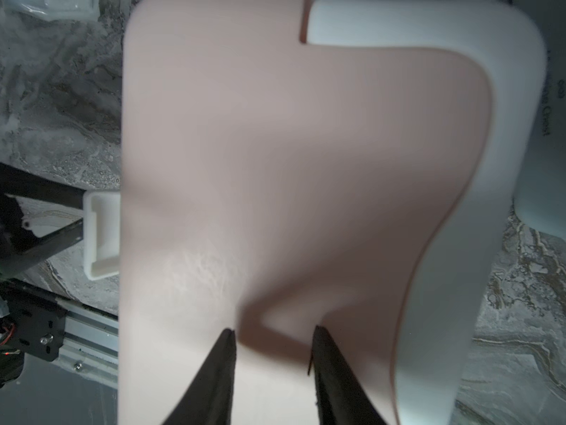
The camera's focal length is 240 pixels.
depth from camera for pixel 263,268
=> 0.096 m
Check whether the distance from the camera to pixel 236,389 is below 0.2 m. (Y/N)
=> Y
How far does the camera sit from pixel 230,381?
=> 0.085 m
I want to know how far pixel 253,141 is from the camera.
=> 0.089 m
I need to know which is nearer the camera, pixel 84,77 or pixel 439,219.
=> pixel 439,219
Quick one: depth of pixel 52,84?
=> 0.250 m
